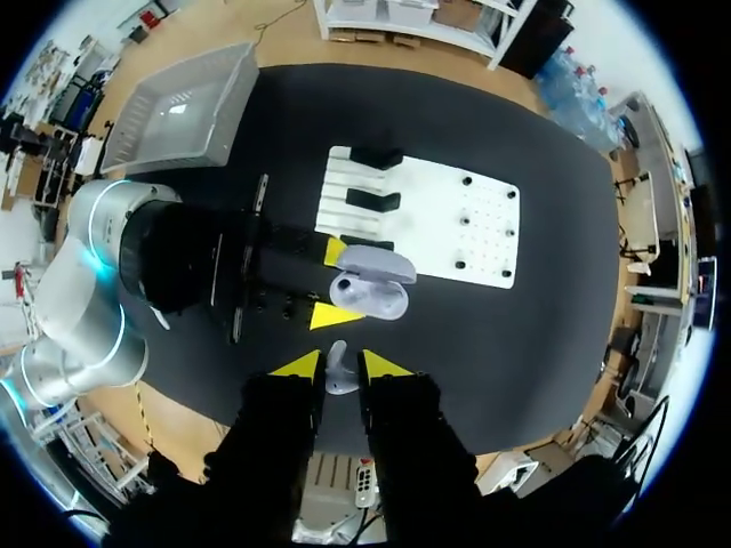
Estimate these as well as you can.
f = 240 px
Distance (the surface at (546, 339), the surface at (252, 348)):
48.6 centimetres.
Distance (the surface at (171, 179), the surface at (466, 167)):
49.6 centimetres.
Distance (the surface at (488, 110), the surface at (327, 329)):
45.1 centimetres.
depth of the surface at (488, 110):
30.6 centimetres.
